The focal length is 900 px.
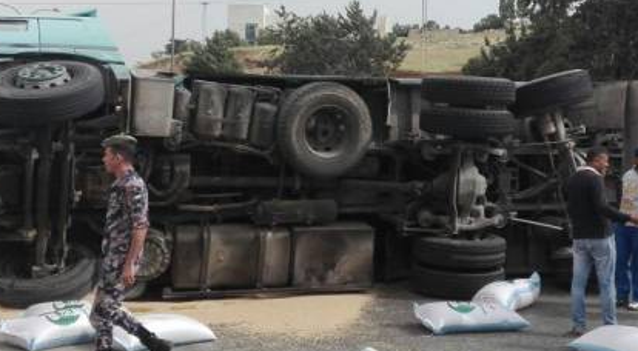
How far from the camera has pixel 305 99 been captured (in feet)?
29.3

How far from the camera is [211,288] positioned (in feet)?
29.5

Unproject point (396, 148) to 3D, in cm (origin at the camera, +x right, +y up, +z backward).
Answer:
(84, 29, -959)

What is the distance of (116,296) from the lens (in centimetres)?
581

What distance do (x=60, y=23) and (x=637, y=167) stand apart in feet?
20.3

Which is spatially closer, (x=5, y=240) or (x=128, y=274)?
(x=128, y=274)

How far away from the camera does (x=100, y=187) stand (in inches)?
337

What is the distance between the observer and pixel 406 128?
31.2 ft

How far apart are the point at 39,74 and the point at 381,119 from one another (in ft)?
11.5

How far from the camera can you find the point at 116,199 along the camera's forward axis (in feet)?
19.2

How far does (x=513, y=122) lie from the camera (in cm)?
909

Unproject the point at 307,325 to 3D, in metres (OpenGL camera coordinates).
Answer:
(-0.09, -1.30, -7.86)

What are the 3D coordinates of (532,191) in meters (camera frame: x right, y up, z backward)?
(2.36, -0.18, -9.80)

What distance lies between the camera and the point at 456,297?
8872 millimetres

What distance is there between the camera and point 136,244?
19.0 feet

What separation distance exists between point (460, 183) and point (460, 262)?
2.63 ft

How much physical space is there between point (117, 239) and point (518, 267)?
5.62m

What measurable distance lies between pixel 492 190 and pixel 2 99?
16.5 feet

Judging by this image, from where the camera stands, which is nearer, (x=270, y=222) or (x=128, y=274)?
(x=128, y=274)

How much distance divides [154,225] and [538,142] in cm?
421

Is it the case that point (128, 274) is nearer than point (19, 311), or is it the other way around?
point (128, 274)
